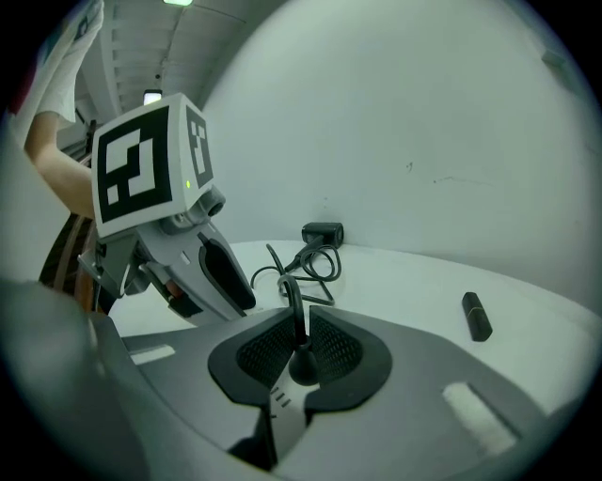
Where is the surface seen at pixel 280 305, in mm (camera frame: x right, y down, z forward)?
(-34, 101, 198)

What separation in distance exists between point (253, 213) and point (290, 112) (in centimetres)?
51.3

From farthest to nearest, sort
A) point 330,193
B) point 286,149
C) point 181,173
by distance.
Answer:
point 286,149 → point 330,193 → point 181,173

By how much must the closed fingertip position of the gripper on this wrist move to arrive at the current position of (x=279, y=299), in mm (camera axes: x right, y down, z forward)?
(-31, 45, 108)

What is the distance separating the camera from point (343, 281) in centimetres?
24.5

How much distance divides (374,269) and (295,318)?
0.22 metres

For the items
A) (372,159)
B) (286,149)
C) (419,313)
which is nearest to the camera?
(419,313)

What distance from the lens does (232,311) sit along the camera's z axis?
0.11 metres

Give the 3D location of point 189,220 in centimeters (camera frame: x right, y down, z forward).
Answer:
(-8.5, -1.3, 8.9)

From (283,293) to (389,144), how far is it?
399mm

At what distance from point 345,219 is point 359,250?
100 mm

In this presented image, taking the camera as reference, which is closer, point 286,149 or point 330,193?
point 330,193

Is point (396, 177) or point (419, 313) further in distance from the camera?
point (396, 177)

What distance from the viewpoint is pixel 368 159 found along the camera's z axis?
0.32 meters

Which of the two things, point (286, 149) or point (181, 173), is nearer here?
point (181, 173)

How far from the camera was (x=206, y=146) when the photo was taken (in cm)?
9.0

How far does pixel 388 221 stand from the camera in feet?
1.06

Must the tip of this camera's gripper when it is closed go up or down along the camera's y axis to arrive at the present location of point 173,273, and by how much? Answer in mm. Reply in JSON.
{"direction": "up", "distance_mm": 31}

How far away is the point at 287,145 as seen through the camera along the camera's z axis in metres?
0.47

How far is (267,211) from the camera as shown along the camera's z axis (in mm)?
651

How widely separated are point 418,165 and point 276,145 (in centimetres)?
49.9

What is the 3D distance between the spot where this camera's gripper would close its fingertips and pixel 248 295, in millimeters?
76

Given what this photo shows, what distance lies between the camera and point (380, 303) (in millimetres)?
173

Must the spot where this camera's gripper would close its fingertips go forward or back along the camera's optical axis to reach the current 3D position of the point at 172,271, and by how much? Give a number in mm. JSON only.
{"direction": "back", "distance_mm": 39}

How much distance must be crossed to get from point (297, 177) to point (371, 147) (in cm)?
26.2

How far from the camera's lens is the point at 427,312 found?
13.5cm

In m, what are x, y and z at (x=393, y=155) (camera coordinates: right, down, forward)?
(0.213, -0.195, 0.274)
